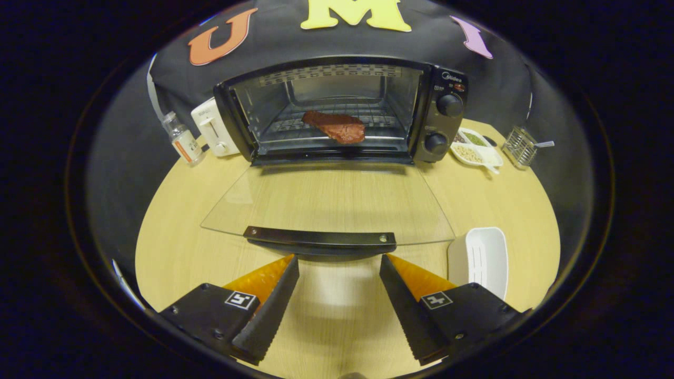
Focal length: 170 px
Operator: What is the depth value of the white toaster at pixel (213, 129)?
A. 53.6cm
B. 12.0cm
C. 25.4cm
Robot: C
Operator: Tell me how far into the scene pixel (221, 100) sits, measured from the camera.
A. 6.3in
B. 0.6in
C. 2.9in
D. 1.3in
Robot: A
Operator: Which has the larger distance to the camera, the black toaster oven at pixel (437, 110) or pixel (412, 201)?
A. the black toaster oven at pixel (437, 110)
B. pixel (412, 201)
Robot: B
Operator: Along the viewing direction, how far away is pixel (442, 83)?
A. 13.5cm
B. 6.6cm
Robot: A
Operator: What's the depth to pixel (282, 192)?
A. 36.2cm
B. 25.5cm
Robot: B
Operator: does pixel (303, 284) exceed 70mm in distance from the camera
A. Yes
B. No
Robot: A
